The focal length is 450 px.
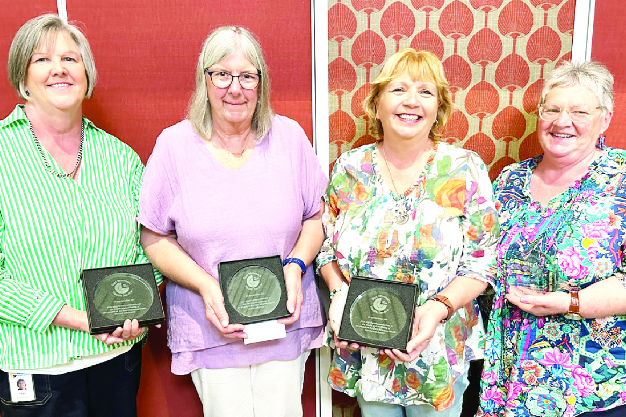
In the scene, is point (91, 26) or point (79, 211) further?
point (91, 26)

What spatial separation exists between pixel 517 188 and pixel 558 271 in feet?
1.17

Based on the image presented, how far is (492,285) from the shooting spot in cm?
162

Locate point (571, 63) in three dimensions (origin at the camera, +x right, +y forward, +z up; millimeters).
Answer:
(977, 1708, 550)

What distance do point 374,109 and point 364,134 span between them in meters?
0.36

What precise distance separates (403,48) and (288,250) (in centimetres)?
102

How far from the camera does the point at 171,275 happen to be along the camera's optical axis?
1.64 meters

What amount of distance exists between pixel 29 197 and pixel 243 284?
2.44 feet

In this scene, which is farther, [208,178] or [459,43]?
[459,43]

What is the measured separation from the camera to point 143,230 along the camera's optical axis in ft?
5.54

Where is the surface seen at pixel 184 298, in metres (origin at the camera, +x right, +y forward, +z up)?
(-0.48, 1.69, -0.34)

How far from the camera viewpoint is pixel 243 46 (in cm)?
155

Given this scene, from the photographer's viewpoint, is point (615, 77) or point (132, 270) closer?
point (132, 270)

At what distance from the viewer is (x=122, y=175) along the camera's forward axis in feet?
5.51

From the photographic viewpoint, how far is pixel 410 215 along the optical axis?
1554 mm

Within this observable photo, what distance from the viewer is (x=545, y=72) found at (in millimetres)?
2012

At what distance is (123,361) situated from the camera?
1.64 meters

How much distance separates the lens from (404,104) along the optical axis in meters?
1.53

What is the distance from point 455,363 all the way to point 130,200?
4.30ft

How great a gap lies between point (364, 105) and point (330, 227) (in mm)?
481

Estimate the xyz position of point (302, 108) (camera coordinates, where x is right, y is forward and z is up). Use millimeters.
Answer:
(-49, 2055, 454)
